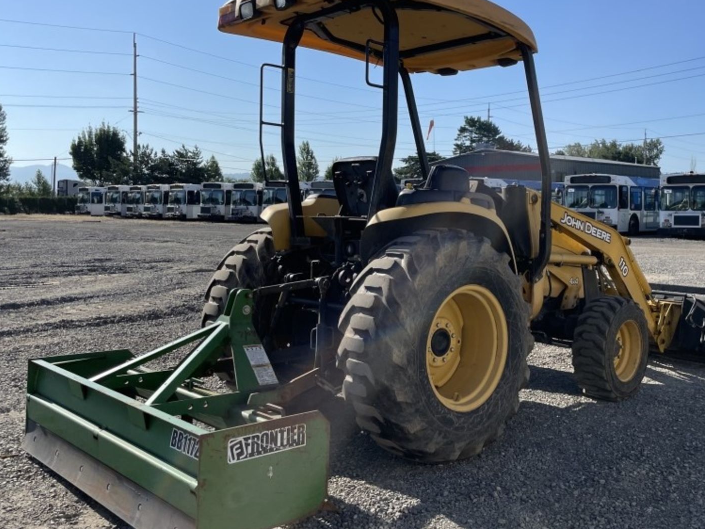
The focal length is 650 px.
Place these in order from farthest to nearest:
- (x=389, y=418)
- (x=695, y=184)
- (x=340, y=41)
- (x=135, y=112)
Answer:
(x=135, y=112), (x=695, y=184), (x=340, y=41), (x=389, y=418)

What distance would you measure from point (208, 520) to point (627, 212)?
3038 cm

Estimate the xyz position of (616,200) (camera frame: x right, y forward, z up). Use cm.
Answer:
(1217, 2904, 294)

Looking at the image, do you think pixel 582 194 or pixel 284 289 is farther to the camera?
pixel 582 194

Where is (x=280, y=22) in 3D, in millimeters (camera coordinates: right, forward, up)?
(-477, 4299, 1618)

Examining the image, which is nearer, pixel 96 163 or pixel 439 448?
pixel 439 448

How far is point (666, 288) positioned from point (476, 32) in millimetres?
3917

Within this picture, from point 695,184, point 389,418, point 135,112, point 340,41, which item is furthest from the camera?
point 135,112

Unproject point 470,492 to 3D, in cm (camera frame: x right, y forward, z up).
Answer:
(64, 354, -123)

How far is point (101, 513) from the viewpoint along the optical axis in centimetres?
336

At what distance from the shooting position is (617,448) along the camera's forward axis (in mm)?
4169

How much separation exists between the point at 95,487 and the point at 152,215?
50.2 m

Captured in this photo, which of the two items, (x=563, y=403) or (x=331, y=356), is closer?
(x=331, y=356)

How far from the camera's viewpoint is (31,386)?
4016mm

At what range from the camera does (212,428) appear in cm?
364

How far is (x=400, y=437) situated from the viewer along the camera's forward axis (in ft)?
11.2

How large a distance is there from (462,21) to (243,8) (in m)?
1.45

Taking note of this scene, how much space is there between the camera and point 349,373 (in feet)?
10.9

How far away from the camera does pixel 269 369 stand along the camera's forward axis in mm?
3819

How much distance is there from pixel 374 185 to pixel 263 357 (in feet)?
4.02

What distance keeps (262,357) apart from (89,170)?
237ft

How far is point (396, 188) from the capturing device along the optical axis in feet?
13.7

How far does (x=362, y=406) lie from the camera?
3.32m
